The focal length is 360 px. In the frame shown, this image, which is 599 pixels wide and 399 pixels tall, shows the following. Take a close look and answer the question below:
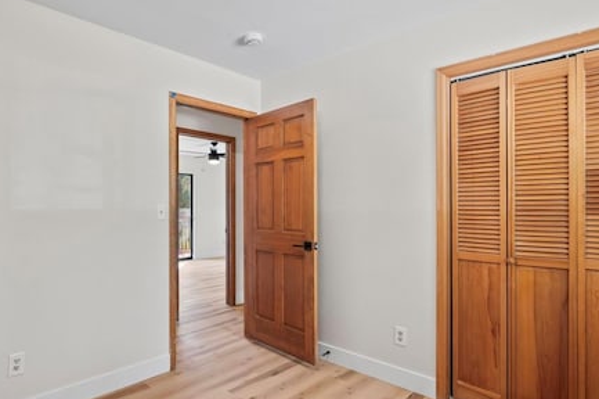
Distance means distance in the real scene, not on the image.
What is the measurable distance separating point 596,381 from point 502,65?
1.74 meters

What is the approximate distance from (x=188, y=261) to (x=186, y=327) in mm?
4734

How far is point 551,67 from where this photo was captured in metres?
2.15

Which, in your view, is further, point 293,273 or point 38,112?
point 293,273

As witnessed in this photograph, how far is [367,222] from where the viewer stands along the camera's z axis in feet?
9.24

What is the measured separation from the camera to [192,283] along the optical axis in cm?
577

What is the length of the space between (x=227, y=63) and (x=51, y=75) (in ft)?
4.50

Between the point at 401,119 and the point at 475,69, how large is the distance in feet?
1.67

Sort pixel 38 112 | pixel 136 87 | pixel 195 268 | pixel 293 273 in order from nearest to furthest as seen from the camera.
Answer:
pixel 38 112, pixel 136 87, pixel 293 273, pixel 195 268

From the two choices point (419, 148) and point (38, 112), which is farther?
point (419, 148)

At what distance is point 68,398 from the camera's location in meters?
2.10

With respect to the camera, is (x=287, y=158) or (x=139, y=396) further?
(x=287, y=158)

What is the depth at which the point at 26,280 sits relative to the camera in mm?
1967

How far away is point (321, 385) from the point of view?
256cm

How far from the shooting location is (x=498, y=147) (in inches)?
90.3

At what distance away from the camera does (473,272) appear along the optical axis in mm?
2375

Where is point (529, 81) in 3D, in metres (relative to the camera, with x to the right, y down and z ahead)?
(1.25, -0.66, 2.22)

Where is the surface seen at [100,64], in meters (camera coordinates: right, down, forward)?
(-1.36, -0.91, 2.34)

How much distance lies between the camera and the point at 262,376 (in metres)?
2.65

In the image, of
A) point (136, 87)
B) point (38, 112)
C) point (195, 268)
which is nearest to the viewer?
point (38, 112)

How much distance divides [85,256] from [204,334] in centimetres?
160

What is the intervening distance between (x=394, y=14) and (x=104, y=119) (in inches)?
79.5

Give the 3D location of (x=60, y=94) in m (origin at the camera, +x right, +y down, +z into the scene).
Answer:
(-1.51, -0.66, 2.14)
